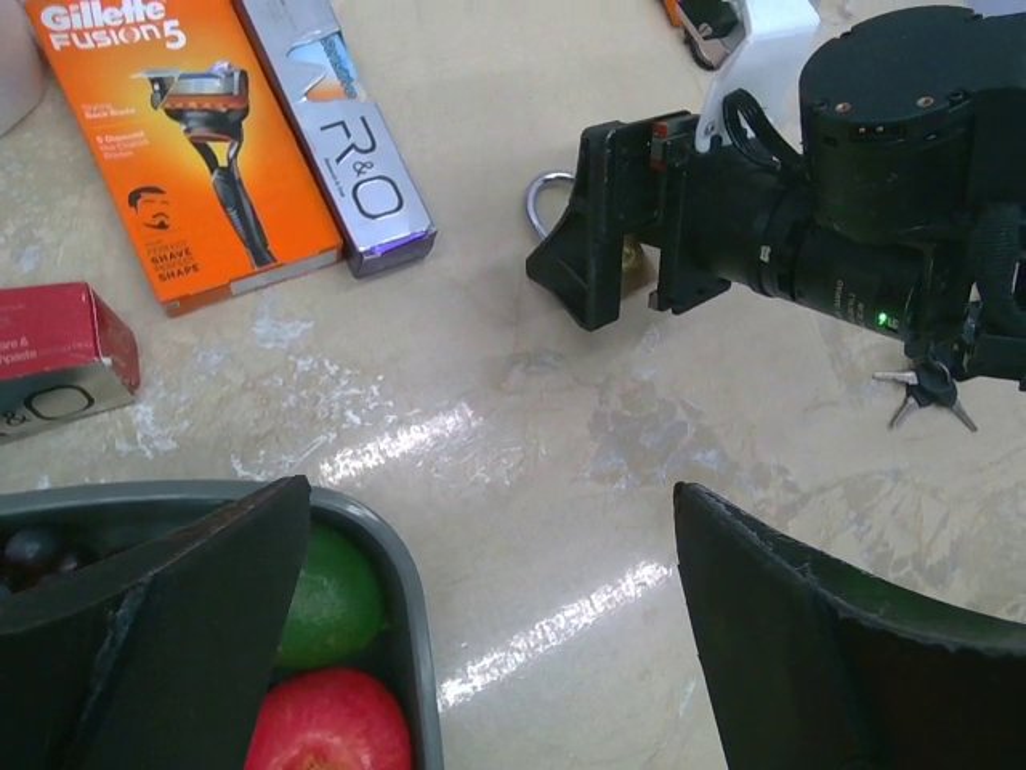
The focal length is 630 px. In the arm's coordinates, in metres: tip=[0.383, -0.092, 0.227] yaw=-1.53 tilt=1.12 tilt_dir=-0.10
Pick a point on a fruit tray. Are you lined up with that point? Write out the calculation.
Fruit tray: at (122, 514)
Spot straight below the gripper: (392, 530)
Error right in the picture ≈ -0.121 m
Error up in the picture ≈ 0.003 m
Picture right, in the arm's axes = (cos(yaw), sin(yaw)) = (cos(-1.53), sin(-1.53)) = (0.041, -0.999)
Picture up, in the arm's axes = (-sin(yaw), cos(yaw)) = (0.999, 0.041)
Move = error right × picture right + error up × picture up = -0.121 × (0.041, -0.999) + 0.003 × (0.999, 0.041) = (-0.002, 0.121) m
New position = tip + move = (0.383, -0.092) + (-0.002, 0.121) = (0.381, 0.029) m
Distance to move = √((-0.002)² + 0.121²) = 0.121 m
Lined up (within 0.02 m)? 0.121 ≥ 0.02, so no
